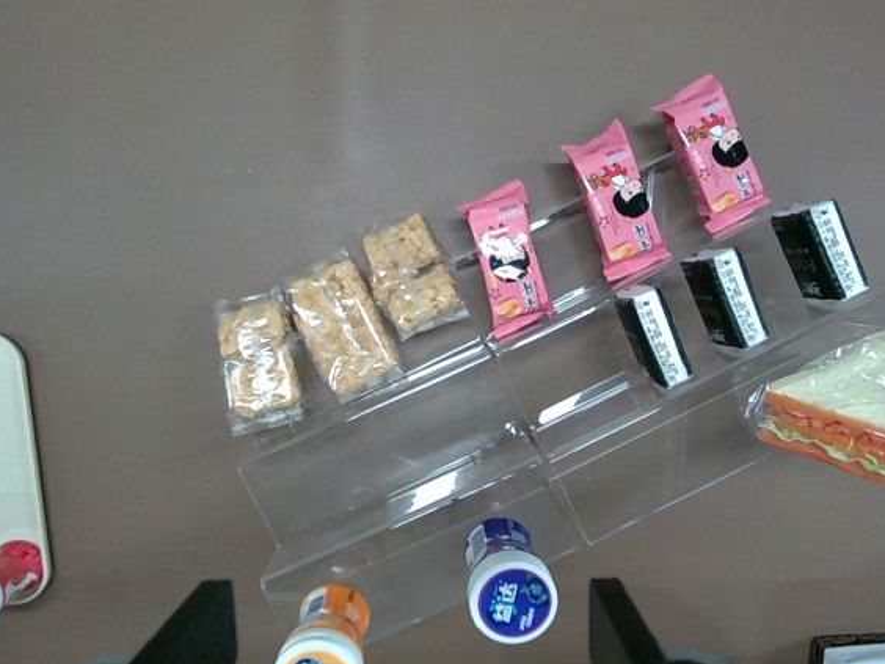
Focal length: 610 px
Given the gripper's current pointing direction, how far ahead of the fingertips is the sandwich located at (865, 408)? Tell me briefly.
Roughly 223 millimetres.
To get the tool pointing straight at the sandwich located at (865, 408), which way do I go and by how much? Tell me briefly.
I'd say 264 millimetres right and 6 millimetres up.
